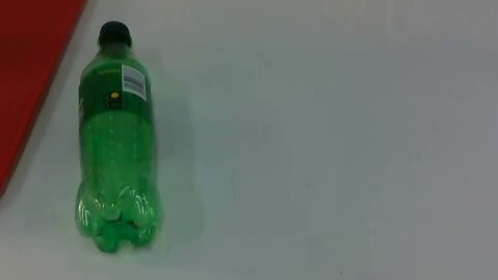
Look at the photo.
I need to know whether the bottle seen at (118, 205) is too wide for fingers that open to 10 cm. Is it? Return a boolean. False
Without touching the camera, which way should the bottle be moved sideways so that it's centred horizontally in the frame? Right.
